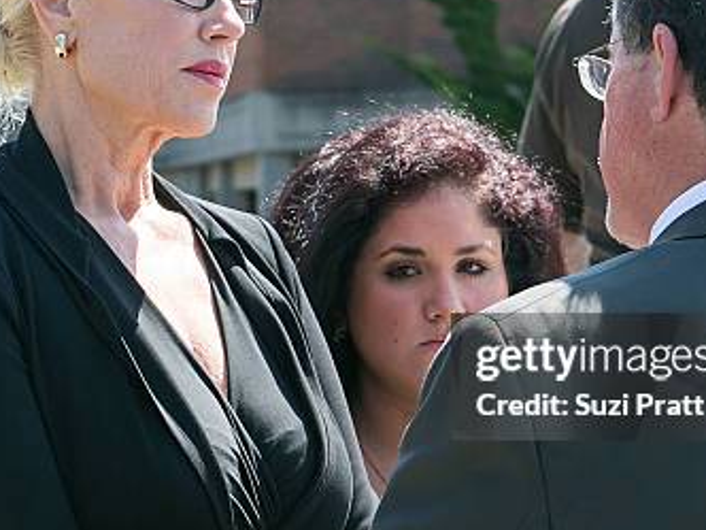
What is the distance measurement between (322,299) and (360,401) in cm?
21

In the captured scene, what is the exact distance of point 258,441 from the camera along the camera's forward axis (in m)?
2.64

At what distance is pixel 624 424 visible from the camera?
72.5 inches

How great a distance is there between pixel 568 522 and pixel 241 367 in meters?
1.00

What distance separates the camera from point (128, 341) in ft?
8.32

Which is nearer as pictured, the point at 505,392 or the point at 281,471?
the point at 505,392

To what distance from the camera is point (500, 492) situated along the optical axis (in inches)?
70.5

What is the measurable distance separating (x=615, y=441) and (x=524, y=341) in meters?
0.13

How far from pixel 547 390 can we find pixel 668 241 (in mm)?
213

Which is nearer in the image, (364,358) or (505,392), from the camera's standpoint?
(505,392)

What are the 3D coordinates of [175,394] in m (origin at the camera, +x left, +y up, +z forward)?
(0.24, -0.17, 2.54)

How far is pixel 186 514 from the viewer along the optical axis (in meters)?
2.49

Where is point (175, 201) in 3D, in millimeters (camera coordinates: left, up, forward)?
(273, 98, 2912)

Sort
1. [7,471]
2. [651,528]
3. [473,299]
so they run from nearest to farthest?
[651,528]
[7,471]
[473,299]

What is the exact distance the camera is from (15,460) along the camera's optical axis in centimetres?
239

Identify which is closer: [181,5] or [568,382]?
[568,382]

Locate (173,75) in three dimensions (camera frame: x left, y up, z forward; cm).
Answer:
(26, 27, 271)

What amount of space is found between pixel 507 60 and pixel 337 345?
20.3m

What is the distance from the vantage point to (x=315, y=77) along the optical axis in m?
25.6

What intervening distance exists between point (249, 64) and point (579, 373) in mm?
24716

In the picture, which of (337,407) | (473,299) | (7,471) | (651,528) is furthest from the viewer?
(473,299)

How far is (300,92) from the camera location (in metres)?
25.3

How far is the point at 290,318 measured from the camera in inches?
113
